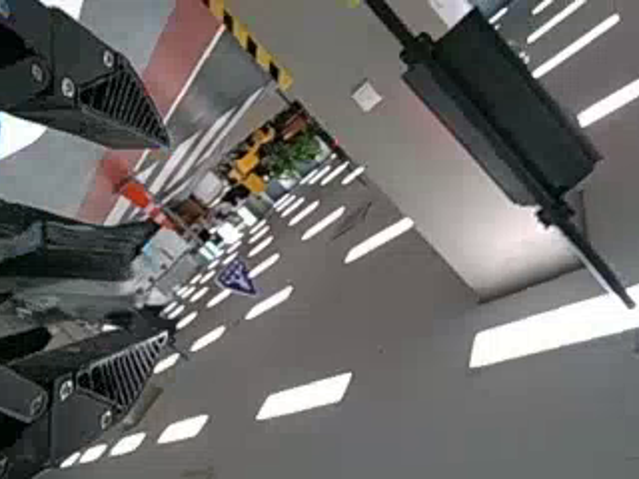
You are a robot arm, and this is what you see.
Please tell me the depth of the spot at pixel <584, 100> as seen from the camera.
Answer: 413 centimeters
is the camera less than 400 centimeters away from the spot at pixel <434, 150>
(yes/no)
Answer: Yes
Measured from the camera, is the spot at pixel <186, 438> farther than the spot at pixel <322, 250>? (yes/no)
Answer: No
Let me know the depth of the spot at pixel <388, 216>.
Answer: 584 centimeters
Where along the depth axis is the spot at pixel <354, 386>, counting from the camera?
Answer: 331 centimeters
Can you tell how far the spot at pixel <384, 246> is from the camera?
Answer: 509 centimeters
